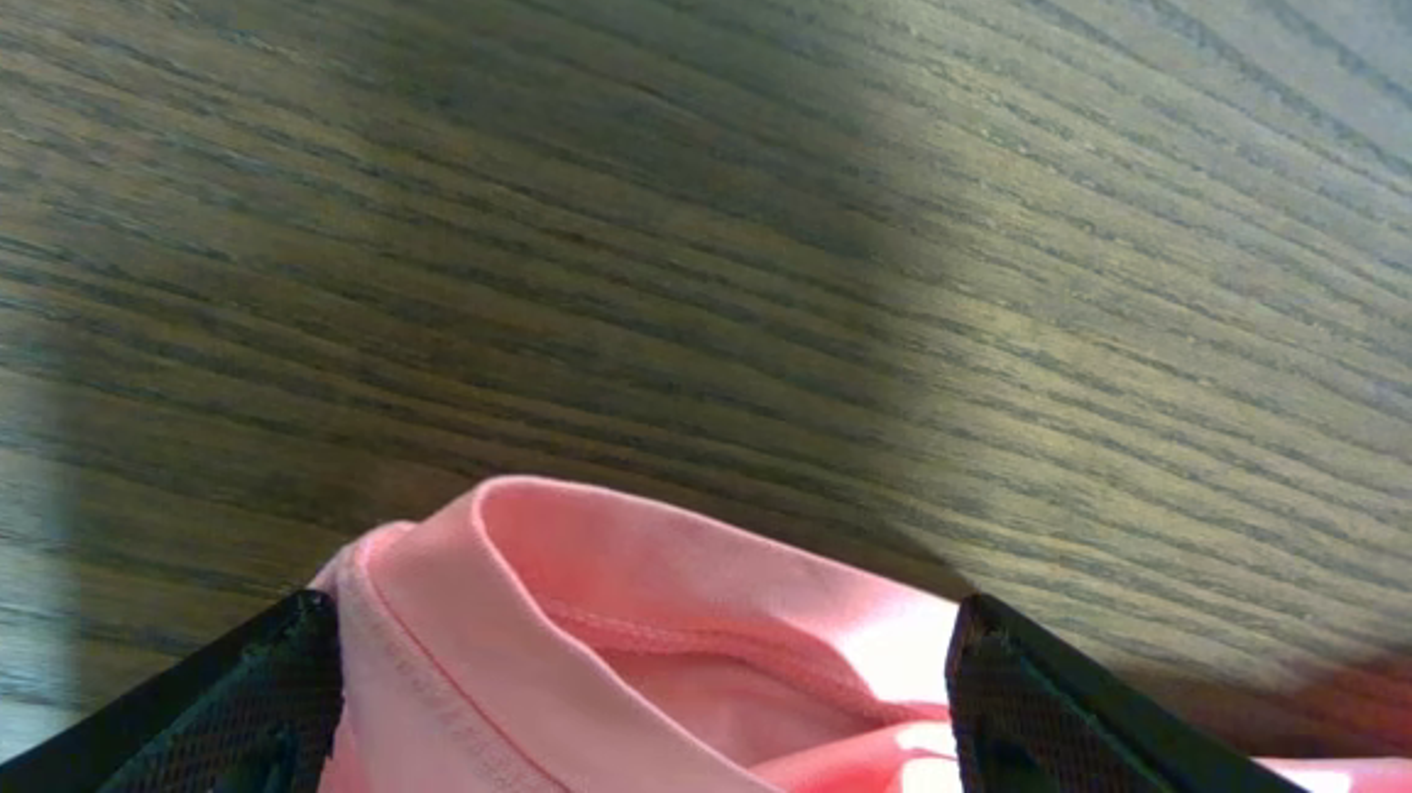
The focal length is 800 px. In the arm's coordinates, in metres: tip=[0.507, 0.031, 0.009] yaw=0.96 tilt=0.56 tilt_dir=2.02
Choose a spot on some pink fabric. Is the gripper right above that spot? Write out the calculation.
Pink fabric: at (757, 669)
Where the gripper would land: (598, 603)
Gap right in the picture: about 0.025 m
Gap up in the picture: about -0.013 m
Picture right, in the arm's axes = (cos(yaw), sin(yaw)) = (cos(0.96), sin(0.96)) = (0.574, 0.819)
Picture up, in the arm's axes = (-sin(yaw), cos(yaw)) = (-0.819, 0.574)
Move = gap right * picture right + gap up * picture up = 0.025 * (0.574, 0.819) + (-0.013) * (-0.819, 0.574) = (0.025, 0.013) m
Goal = tip + move = (0.507, 0.031) + (0.025, 0.013) = (0.532, 0.044) m
Distance to move = sqrt(0.025^2 + 0.013^2) = 0.028 m
Lined up (within 0.02 m)? 0.028 >= 0.02, so no
